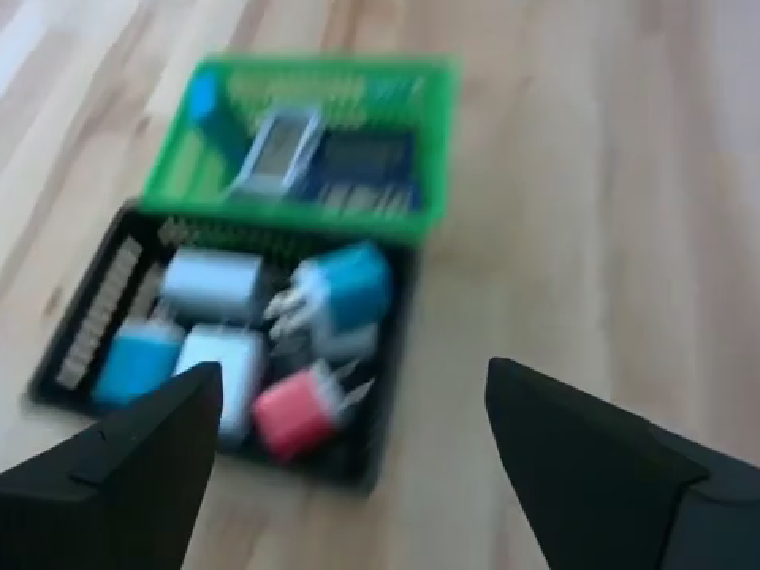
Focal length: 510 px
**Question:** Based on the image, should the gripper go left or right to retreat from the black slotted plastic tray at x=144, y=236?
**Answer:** right

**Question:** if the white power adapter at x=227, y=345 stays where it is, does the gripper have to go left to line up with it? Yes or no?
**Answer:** yes

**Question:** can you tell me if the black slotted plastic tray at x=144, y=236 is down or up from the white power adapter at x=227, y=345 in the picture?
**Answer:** up

